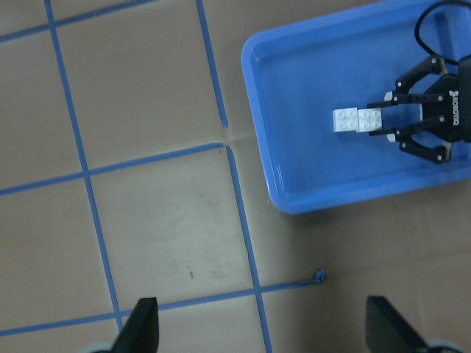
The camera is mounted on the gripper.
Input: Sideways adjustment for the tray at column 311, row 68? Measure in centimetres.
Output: Right: 10.2 cm.
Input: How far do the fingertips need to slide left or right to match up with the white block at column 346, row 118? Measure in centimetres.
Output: Right: 14.7 cm.
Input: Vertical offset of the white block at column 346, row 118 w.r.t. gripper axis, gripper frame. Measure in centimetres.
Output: Up: 10.9 cm.
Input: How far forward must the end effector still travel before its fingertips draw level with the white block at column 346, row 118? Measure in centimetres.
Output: 35.3 cm.
